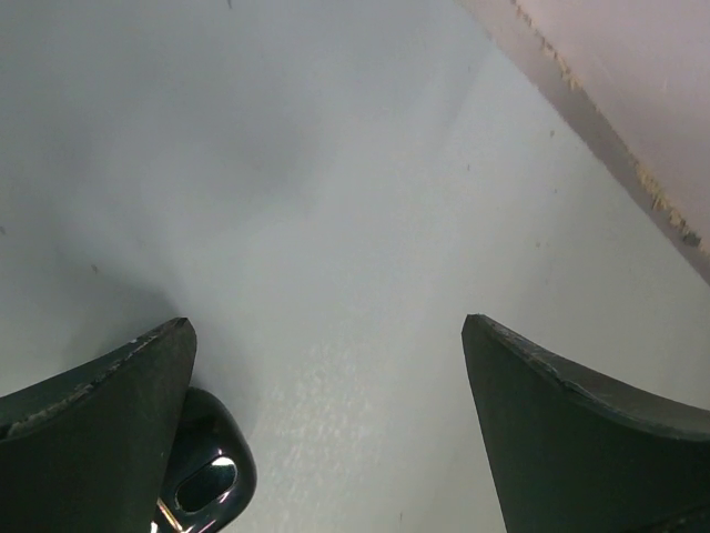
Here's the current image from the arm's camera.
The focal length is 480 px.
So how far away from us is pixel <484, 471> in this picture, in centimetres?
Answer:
27.0
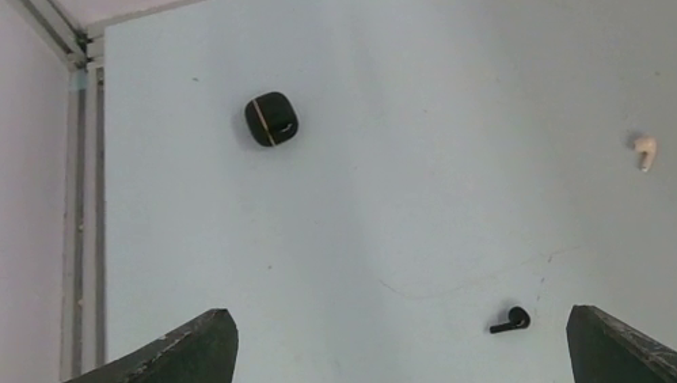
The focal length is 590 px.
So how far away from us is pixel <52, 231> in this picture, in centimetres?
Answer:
59.3
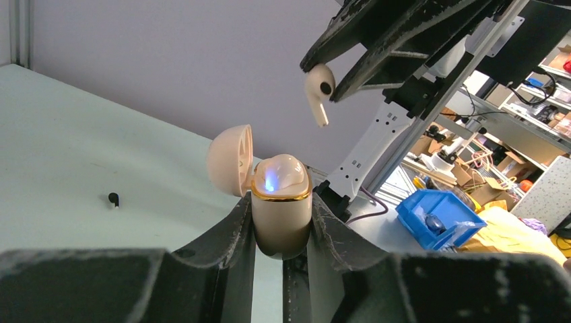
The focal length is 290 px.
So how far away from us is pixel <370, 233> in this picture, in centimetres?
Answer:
76.7
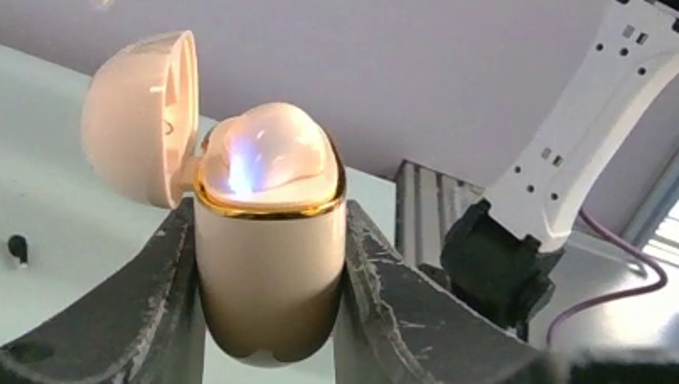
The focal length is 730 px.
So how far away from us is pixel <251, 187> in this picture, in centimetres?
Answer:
9.9
